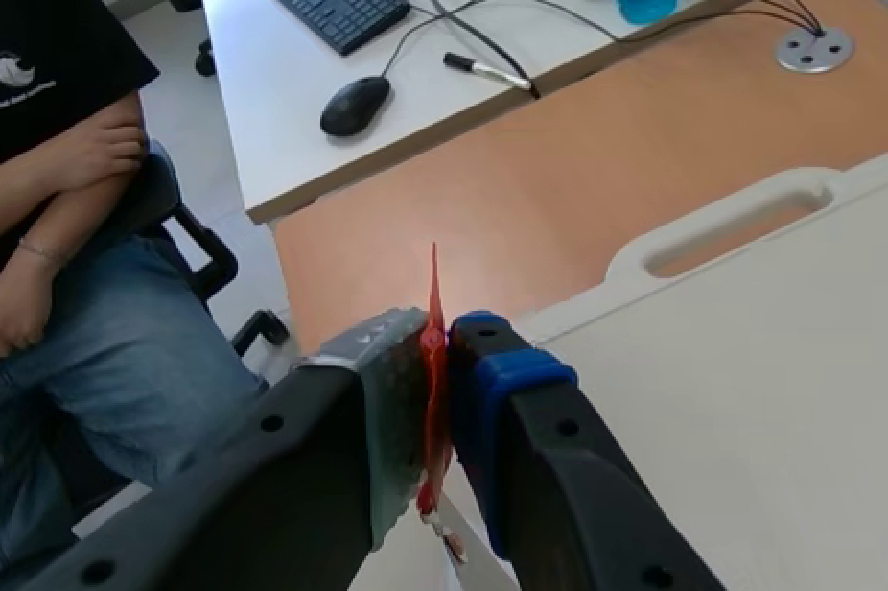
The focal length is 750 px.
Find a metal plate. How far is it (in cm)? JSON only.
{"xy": [800, 52], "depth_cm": 77.5}
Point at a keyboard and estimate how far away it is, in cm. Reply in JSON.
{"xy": [344, 4], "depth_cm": 103.3}
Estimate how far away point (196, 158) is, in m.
2.222
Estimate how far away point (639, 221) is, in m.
0.700
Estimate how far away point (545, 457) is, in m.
0.084
